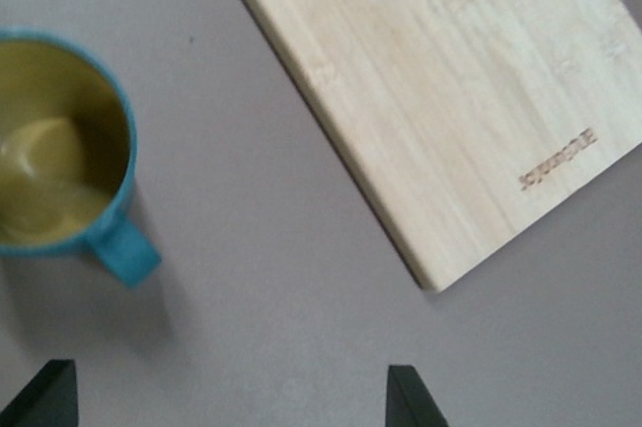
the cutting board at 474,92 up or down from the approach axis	Up.
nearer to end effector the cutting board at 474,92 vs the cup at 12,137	The cup.
